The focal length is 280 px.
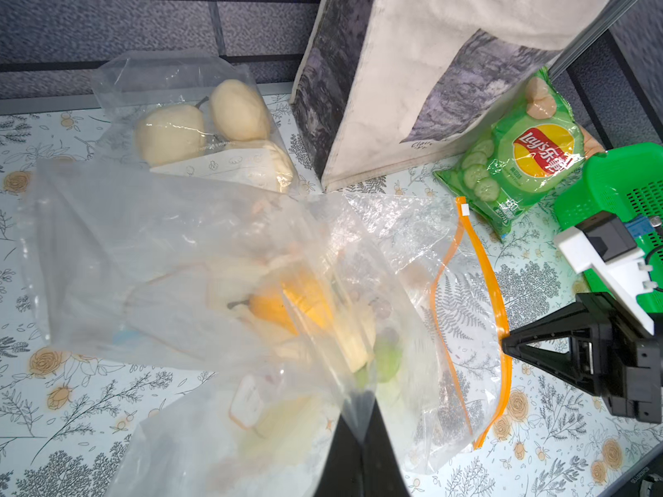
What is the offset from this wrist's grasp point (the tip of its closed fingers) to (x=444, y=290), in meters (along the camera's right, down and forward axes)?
(0.170, 0.012, 0.327)

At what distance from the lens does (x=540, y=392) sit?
1.342 feet

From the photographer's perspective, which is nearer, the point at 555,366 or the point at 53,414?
the point at 555,366

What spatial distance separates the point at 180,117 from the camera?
35.9 centimetres

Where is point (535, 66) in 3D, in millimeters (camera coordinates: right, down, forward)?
(202, -169, 258)

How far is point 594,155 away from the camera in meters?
0.38

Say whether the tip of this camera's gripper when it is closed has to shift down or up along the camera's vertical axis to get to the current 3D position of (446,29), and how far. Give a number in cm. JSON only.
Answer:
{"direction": "up", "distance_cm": 23.2}

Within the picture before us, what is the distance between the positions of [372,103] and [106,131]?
14.12 inches

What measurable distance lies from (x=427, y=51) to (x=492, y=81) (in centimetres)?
7.9

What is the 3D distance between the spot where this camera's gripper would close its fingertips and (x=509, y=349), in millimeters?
251

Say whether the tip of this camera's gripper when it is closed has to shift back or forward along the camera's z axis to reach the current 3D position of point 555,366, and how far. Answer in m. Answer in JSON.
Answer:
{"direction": "forward", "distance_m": 0.151}

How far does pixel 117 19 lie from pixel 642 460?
0.95 m

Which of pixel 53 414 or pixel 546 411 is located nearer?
pixel 53 414

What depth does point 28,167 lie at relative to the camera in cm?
37.4

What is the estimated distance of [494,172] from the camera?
40.9 cm

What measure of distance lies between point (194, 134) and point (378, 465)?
0.39m

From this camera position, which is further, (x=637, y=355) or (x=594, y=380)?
(x=594, y=380)

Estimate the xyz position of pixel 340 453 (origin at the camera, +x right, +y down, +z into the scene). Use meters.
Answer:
(0.003, 0.047, 0.069)

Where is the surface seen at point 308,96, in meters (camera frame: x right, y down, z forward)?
(-0.032, -0.209, 0.414)

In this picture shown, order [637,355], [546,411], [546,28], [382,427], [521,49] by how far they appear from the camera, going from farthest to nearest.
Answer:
[546,411] > [521,49] > [546,28] > [637,355] > [382,427]

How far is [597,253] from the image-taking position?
20.8cm

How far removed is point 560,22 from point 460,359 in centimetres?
37.3

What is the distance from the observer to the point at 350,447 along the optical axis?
0.230ft

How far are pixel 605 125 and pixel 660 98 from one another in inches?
3.70

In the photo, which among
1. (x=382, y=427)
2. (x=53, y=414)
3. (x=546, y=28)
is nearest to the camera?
(x=382, y=427)

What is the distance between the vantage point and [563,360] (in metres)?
0.25

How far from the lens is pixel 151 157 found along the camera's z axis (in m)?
0.35
